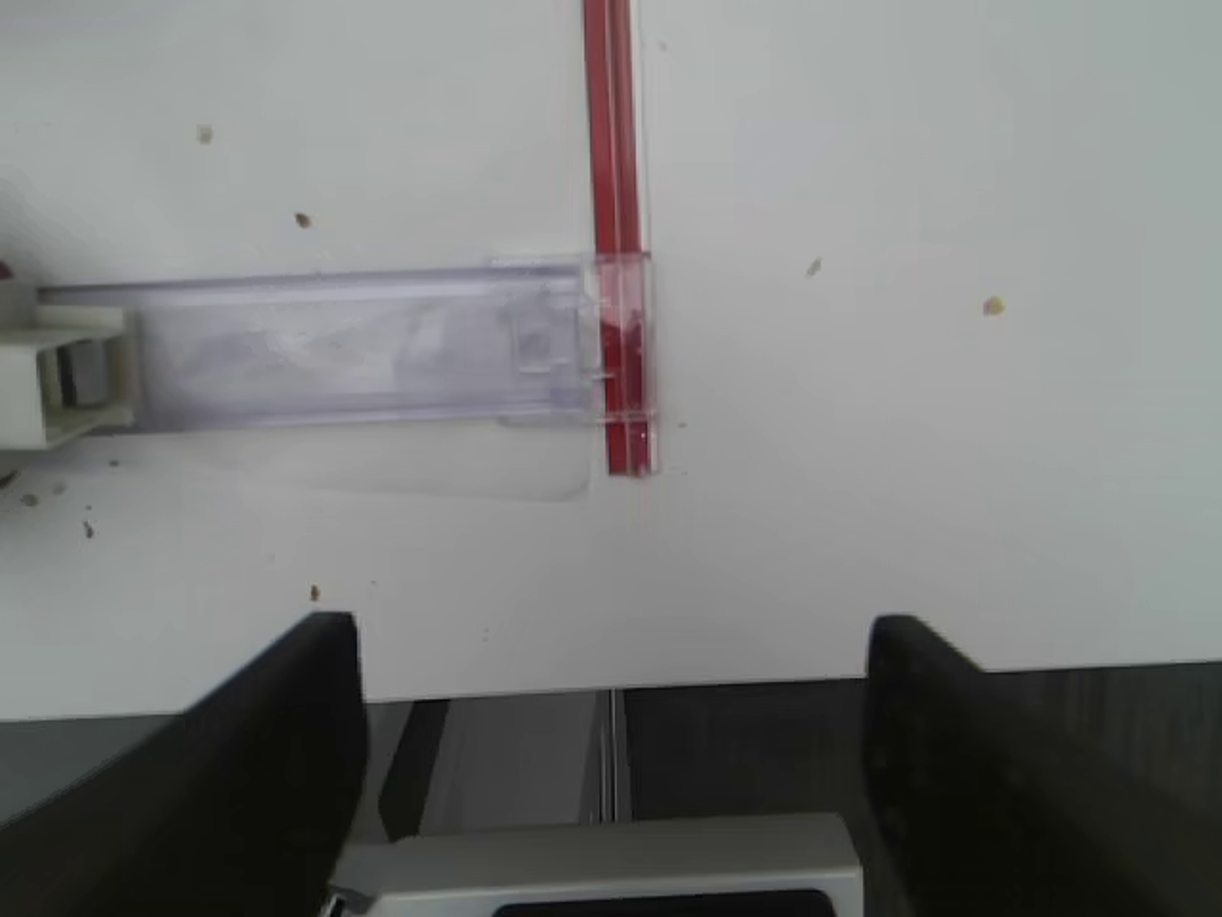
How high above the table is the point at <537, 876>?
~0.9 in

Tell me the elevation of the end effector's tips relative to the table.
~4.2 in

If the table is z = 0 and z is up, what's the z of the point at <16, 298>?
~0.7 in

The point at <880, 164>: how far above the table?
~0.0 in

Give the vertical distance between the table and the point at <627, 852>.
~0.6 in

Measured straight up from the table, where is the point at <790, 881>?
~1.1 in

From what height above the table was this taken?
~8.4 in

